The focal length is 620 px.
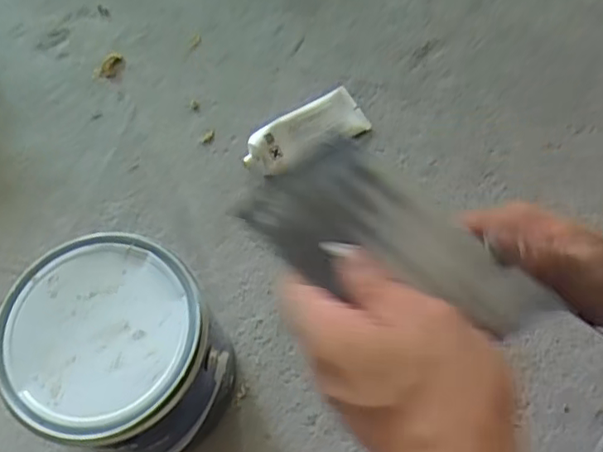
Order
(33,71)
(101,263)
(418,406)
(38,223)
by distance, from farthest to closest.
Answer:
(33,71) > (38,223) > (101,263) > (418,406)

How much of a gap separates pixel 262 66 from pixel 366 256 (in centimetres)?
45.1

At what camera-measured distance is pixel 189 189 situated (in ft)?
2.086

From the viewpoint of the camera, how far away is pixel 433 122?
68.6cm

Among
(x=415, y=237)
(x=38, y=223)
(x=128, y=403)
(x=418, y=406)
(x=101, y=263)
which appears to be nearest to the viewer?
(x=418, y=406)

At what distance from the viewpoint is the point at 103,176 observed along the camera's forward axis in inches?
25.42

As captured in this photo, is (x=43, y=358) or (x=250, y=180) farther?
(x=250, y=180)

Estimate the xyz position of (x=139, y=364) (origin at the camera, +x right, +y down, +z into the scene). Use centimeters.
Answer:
(-10.8, 9.3, 41.2)

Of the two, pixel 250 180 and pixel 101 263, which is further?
pixel 250 180

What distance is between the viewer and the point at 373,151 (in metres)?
0.657

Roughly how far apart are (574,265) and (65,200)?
1.625 ft

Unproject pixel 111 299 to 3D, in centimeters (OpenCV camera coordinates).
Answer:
(-13.3, 5.1, 43.1)

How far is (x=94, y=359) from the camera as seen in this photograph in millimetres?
417

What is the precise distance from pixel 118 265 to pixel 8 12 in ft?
1.441

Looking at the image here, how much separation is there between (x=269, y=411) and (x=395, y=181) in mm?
259

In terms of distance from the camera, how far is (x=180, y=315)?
1.395ft

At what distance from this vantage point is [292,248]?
0.296m

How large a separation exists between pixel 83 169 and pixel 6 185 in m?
0.077

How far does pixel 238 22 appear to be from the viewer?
697mm

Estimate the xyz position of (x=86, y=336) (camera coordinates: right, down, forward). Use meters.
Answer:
(-0.147, 0.076, 0.423)

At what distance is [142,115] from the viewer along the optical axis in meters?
0.657

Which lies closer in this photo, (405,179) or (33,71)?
(405,179)

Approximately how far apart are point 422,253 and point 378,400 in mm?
82
